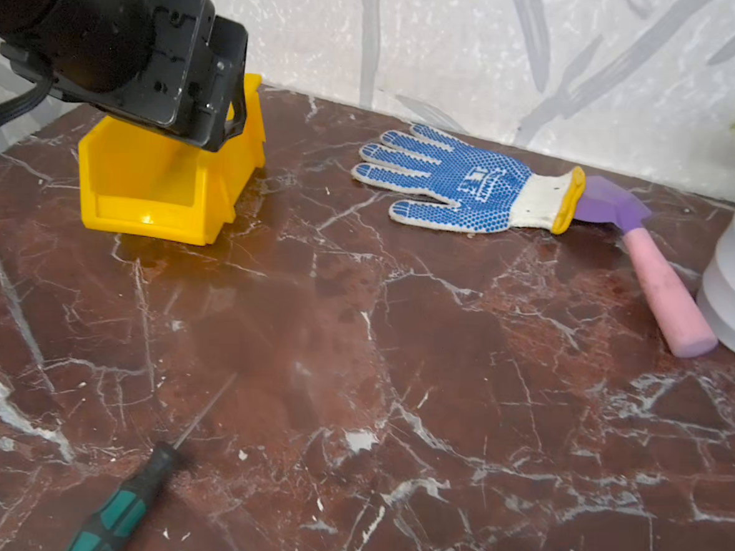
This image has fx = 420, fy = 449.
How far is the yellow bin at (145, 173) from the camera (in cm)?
40.6
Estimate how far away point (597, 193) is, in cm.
38.2
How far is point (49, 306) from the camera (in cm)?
36.1
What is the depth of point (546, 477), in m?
0.26
